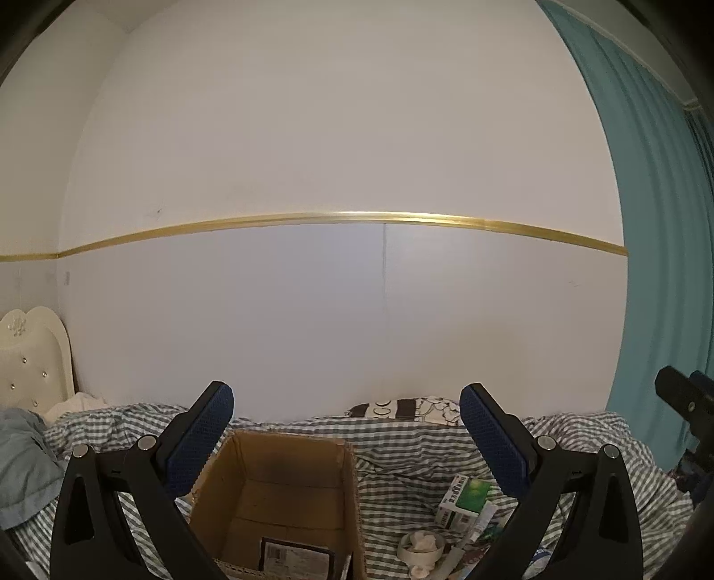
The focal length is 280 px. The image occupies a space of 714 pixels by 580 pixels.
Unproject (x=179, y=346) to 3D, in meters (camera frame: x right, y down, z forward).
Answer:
(-0.434, 0.107, 0.615)

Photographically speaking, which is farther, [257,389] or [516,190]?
[257,389]

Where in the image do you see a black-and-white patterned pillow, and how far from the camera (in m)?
(406, 408), 0.500 m

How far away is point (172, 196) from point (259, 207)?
27.4 cm

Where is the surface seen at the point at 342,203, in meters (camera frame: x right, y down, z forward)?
(-0.007, -0.207, 0.532)

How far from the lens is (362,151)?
514 millimetres

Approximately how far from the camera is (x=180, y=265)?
58.7cm

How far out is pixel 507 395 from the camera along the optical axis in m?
0.540

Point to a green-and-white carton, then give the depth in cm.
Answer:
(464,497), 37.0 cm

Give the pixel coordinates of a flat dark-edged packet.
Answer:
(295, 558)

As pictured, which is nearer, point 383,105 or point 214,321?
point 383,105

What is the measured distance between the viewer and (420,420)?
0.472 meters

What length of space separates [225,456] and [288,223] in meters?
0.466

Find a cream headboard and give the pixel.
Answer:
[31,353]

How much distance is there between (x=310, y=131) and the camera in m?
0.518

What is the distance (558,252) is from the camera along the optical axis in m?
0.489

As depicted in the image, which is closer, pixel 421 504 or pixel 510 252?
pixel 421 504

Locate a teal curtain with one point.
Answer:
(656,223)

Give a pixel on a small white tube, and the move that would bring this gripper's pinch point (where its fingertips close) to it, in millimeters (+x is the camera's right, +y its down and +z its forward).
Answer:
[483, 517], offset (264, 374, 230)

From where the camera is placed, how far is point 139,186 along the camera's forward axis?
0.579 m

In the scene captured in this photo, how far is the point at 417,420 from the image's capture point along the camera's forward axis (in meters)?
0.472

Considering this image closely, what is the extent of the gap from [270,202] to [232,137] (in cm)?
21.9

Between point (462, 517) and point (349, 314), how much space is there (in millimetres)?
457
